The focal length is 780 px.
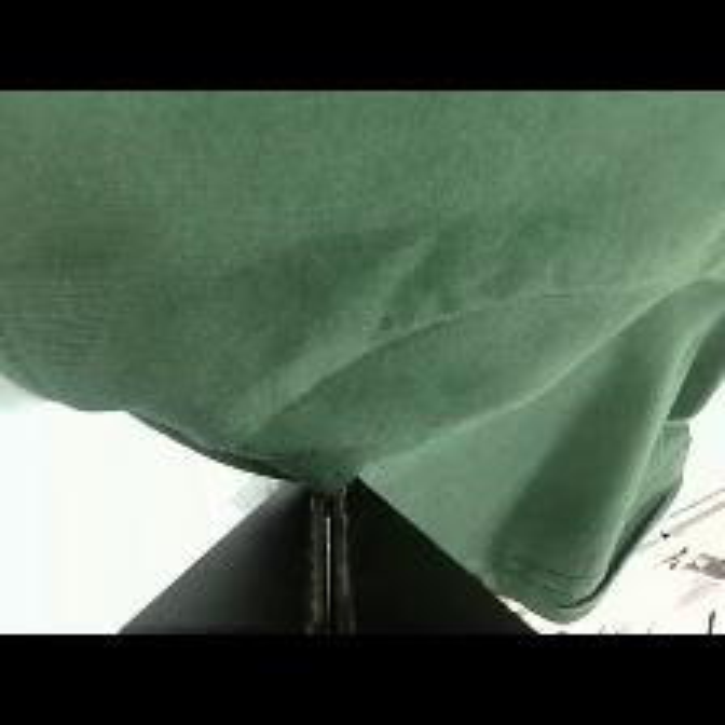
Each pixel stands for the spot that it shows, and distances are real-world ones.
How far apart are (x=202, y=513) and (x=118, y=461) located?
0.031m

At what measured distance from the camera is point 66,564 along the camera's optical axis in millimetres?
176

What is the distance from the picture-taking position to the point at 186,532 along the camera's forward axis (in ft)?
0.611

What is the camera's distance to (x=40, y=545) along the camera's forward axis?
0.553 feet

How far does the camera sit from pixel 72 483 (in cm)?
16.2

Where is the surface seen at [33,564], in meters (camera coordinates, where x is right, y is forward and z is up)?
(-0.067, 0.171, -0.042)

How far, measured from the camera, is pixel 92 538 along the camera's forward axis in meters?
0.175

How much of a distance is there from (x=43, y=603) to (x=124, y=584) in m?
0.019

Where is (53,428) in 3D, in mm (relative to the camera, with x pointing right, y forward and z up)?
(-54, 148, -10)

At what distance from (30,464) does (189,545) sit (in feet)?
0.167

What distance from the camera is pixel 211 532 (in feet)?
0.630

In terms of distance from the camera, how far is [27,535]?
164 millimetres

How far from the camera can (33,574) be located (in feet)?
0.569

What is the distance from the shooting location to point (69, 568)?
0.583 ft

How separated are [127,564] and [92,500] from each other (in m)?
0.027

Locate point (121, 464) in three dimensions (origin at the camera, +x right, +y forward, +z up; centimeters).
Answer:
(-4.5, 16.3, -1.9)
